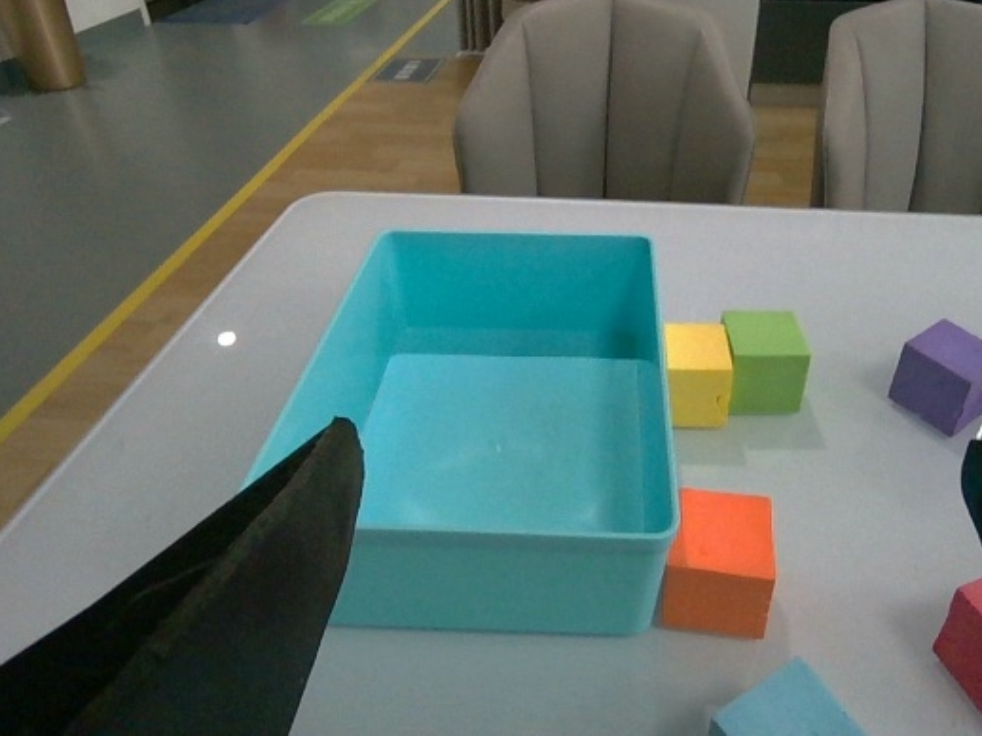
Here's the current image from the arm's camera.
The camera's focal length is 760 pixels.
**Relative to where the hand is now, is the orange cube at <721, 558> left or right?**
To line up with the orange cube at <721, 558>, the gripper must shift right.

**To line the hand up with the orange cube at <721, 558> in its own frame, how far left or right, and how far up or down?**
The in-plane displacement from the gripper axis to the orange cube at <721, 558> amounts to 65 millimetres right and 268 millimetres down.

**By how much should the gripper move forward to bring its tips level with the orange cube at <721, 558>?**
The gripper's remaining advance to be level with the orange cube at <721, 558> is 210 millimetres.

